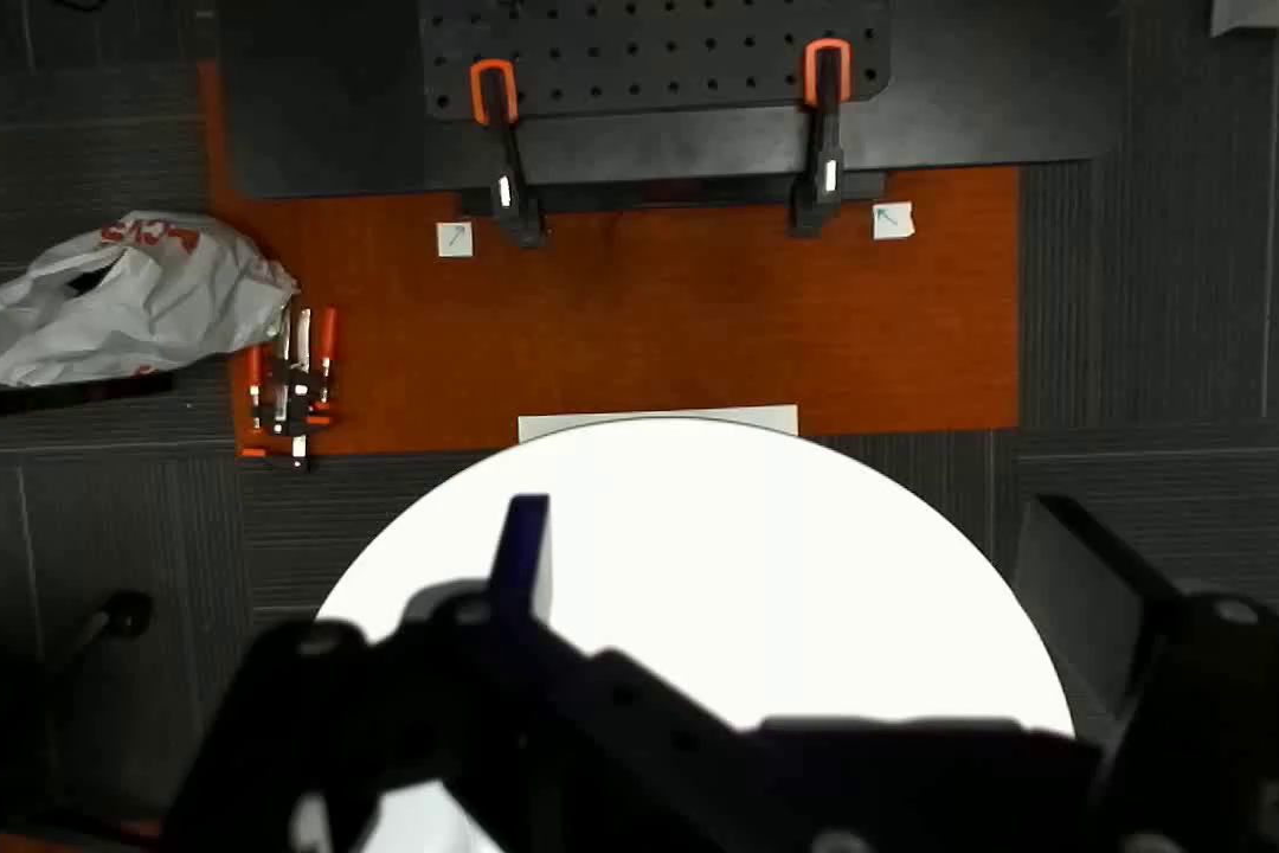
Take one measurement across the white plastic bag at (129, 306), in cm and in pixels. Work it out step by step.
Actual size ≈ 21.4 cm
Opposite edges: (108, 225), (147, 373)
Size in the image = √((147 − 108)² + (373 − 225)²) = 153 px
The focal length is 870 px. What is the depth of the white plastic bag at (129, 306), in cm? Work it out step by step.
Depth = focal length × actual size / size in the image = 870 × 21.4 / 153 = 121.7 cm
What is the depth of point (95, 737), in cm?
145.1
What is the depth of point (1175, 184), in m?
1.296
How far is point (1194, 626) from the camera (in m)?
0.113
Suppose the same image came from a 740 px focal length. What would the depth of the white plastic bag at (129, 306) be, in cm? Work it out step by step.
Depth = focal length × actual size / size in the image = 740 × 21.4 / 153 = 103.5 cm
